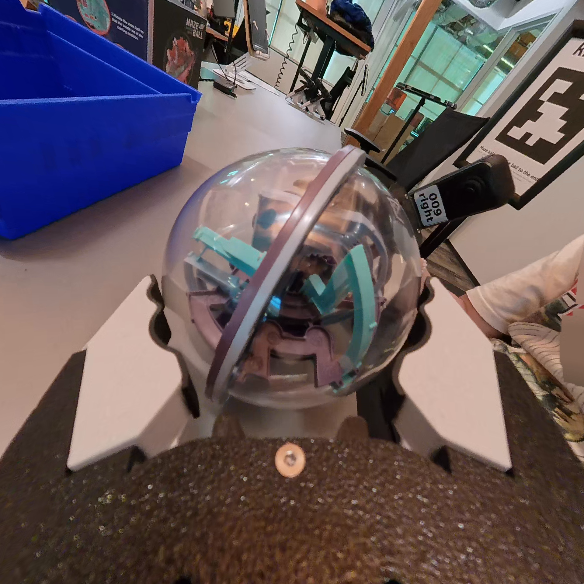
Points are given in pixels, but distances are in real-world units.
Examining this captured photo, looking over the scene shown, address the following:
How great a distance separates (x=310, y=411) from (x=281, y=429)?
0.03m

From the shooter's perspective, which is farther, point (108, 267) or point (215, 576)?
point (108, 267)

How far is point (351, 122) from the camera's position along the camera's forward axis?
4.97 m

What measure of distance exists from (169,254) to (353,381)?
0.11 metres

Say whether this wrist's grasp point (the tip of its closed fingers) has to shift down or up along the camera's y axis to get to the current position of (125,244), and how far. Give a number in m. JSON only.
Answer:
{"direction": "up", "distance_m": 0.032}

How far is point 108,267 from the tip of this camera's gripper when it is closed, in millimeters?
174

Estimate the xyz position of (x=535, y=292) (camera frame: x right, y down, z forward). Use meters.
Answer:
(0.348, 0.001, 0.350)

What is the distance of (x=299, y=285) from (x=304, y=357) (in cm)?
3.1

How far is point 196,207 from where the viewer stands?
0.12m

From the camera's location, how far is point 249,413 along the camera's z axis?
184 mm

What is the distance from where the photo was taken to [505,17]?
3.60 meters

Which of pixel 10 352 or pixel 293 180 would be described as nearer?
pixel 293 180

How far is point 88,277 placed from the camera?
0.663 ft

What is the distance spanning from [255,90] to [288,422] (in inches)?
60.29

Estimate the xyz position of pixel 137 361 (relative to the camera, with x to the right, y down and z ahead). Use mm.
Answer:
(-48, 22, 76)

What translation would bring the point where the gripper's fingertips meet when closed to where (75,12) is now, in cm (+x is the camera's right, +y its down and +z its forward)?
(-34.5, -43.0, 23.8)

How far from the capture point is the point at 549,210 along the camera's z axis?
2.51m

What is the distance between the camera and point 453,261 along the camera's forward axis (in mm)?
3348

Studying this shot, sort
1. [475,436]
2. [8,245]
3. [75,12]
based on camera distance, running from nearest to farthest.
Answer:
[475,436] → [8,245] → [75,12]

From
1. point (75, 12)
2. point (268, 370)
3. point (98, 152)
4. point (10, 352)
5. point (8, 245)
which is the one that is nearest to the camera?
point (268, 370)

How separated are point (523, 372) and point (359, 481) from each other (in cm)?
39.9

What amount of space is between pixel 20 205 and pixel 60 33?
318mm

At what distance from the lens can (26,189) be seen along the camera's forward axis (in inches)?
7.13

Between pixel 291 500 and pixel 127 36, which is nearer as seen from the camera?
pixel 291 500

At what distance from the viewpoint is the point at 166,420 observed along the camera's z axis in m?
0.06

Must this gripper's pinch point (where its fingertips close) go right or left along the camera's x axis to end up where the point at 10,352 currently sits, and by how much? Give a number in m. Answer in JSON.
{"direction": "left", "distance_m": 0.171}

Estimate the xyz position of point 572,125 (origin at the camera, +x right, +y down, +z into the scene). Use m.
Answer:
(0.581, -0.344, 0.508)
